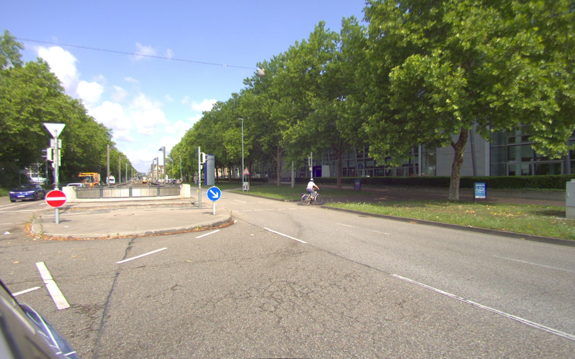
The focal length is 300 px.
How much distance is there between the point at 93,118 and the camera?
6794cm

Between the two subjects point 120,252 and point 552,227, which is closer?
point 120,252

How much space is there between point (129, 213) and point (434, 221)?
14446mm

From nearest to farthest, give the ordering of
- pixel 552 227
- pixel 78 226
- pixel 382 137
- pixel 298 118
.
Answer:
pixel 78 226 < pixel 552 227 < pixel 382 137 < pixel 298 118

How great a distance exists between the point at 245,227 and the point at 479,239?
8082mm

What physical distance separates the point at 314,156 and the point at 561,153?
102 ft

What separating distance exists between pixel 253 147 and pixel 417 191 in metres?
19.6

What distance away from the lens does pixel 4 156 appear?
38.1m

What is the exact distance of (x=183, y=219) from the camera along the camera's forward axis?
41.0 ft

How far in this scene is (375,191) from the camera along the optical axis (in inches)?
1401

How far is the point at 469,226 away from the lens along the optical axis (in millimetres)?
11650

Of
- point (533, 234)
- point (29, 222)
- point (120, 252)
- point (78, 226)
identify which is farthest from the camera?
point (29, 222)

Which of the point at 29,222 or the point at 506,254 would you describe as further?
the point at 29,222

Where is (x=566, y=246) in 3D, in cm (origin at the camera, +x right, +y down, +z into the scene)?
(789, 185, 831)

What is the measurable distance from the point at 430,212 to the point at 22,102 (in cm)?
3493

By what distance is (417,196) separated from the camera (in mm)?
28926

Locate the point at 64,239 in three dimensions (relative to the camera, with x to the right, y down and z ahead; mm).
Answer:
(-6216, 1682, 8482)

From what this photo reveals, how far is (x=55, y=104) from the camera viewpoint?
92.6ft

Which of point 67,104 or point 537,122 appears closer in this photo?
point 537,122

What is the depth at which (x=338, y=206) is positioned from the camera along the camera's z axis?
21382 mm

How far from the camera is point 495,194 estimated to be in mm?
23722

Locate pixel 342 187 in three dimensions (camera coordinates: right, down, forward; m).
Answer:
(8.31, 1.23, 41.79)

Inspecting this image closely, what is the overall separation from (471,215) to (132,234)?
50.1ft
